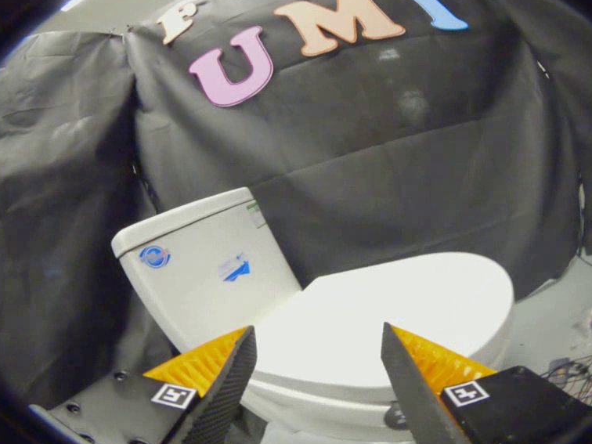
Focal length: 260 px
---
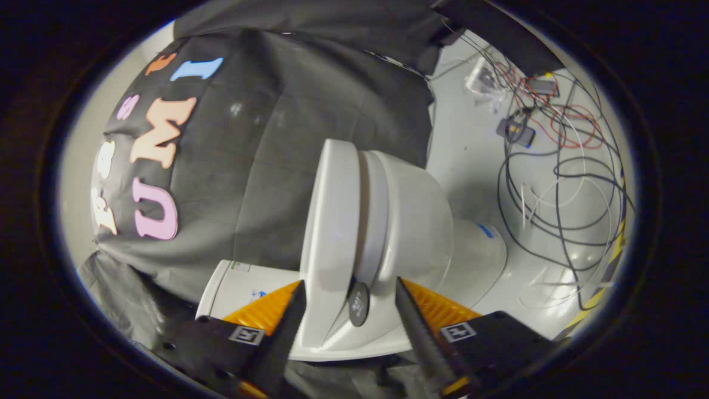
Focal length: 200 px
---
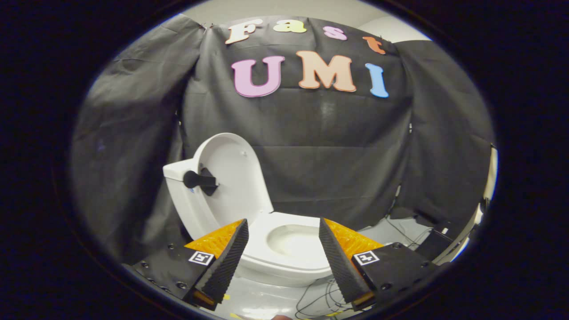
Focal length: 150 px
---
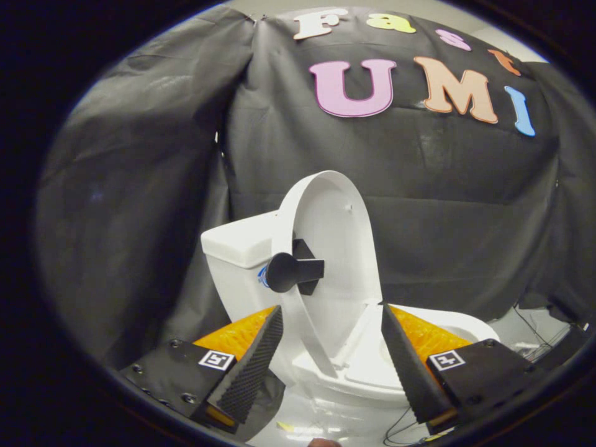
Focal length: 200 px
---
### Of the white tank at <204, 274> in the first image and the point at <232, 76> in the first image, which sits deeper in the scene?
the point at <232, 76> in the first image

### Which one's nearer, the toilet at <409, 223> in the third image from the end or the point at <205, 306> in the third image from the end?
the toilet at <409, 223> in the third image from the end

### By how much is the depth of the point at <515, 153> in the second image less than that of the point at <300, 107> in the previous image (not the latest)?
337 millimeters

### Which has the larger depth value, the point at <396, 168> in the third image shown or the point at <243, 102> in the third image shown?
the point at <396, 168> in the third image shown

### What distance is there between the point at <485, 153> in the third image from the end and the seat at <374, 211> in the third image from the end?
approximately 534 millimeters

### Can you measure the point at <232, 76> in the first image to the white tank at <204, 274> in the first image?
approximately 728 millimeters

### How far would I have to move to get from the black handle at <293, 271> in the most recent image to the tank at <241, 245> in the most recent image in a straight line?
approximately 87 millimeters

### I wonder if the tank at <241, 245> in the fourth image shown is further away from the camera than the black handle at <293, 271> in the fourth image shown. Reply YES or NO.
YES

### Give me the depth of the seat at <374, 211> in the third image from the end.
approximately 202 millimeters

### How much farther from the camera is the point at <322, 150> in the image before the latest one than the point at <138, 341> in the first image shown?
307 millimeters

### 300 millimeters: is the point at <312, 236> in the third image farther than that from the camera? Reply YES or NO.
YES

